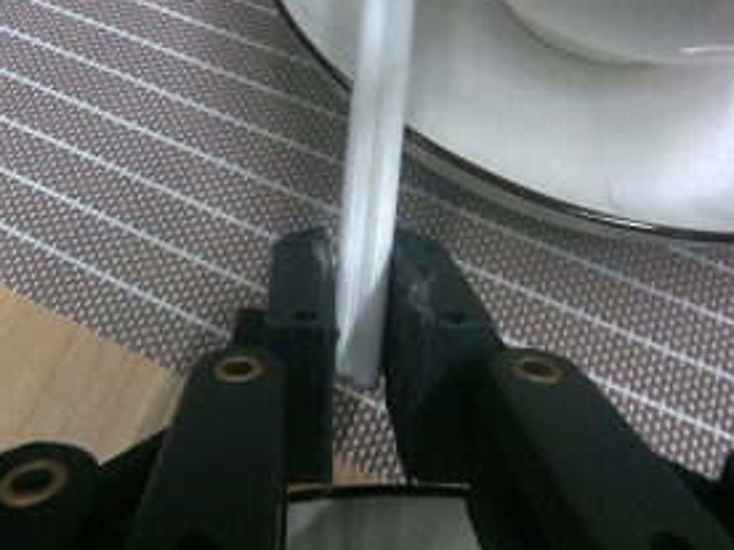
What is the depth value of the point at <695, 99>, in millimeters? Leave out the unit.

150

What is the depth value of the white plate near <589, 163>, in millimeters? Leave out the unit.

139

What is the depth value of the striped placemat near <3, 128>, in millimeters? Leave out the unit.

138

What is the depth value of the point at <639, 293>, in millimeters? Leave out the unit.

139

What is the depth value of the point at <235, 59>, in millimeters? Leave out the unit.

153

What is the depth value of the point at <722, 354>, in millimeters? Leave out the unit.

135

